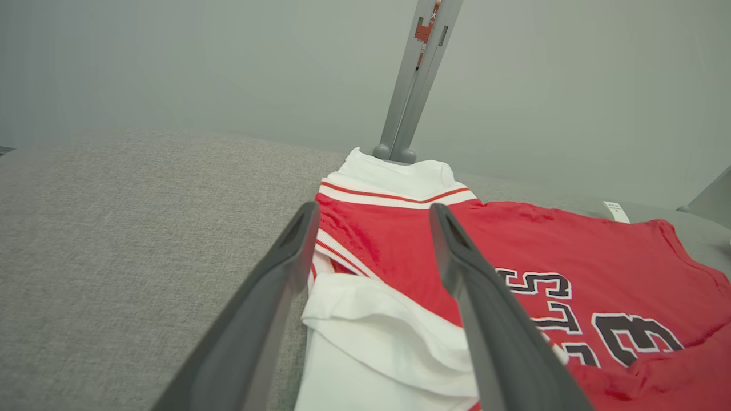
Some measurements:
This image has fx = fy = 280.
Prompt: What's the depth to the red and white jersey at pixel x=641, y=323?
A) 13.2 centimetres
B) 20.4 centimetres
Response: B) 20.4 centimetres

